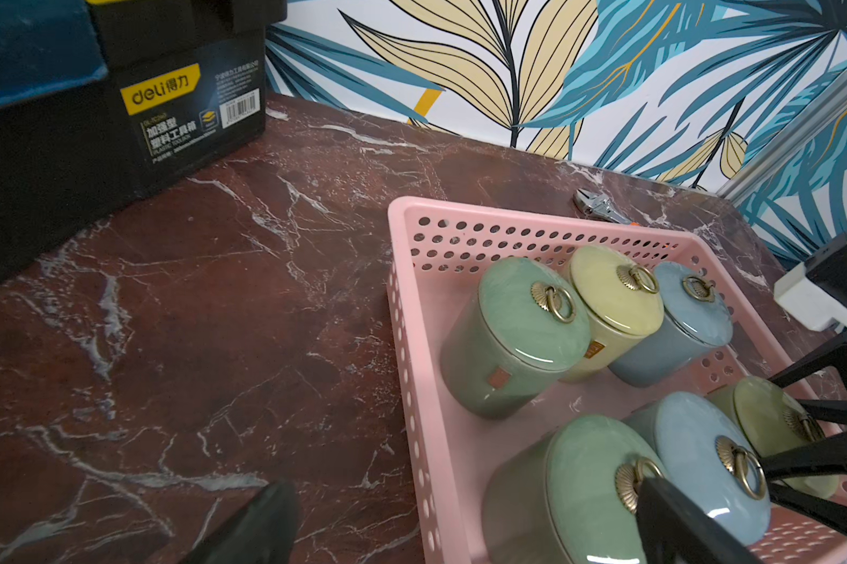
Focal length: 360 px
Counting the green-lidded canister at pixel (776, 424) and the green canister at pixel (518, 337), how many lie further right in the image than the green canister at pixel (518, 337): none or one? one
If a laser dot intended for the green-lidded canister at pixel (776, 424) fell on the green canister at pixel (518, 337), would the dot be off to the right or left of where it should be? left
